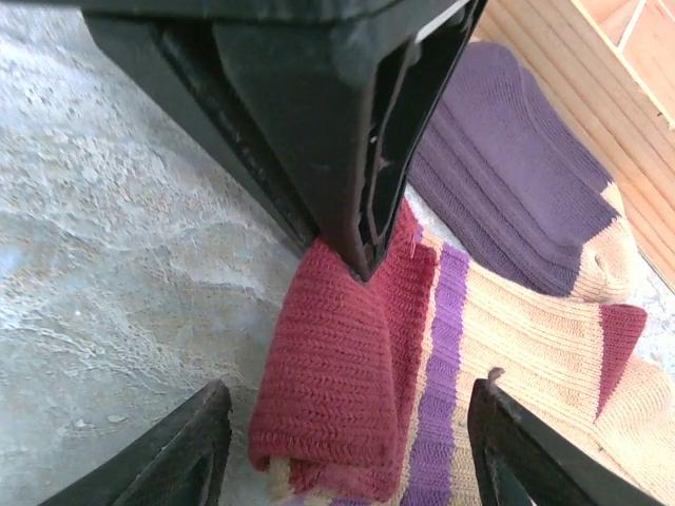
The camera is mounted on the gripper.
**Question:** The spot at pixel column 81, row 182 is how far from the camera?
A. 10.8 centimetres B. 18.0 centimetres
**Answer:** A

**Question:** distance from camera to the spot at pixel column 105, row 310?
A. 10.1 centimetres B. 23.8 centimetres C. 36.5 centimetres D. 15.5 centimetres
**Answer:** A

**Question:** The spot at pixel column 482, row 392 to the spot at pixel column 81, row 182, how far?
A. 11.2 centimetres B. 22.6 centimetres C. 5.5 centimetres
**Answer:** A

**Question:** Kindly provide the distance between the spot at pixel column 450, row 32 and the spot at pixel column 122, row 111.
A. 16.6 centimetres B. 5.3 centimetres C. 9.4 centimetres D. 29.5 centimetres
**Answer:** C

**Question:** Is the spot at pixel column 168, row 342 nearer to the point the photo was taken from than the spot at pixel column 450, row 32?
A. Yes B. No
**Answer:** B

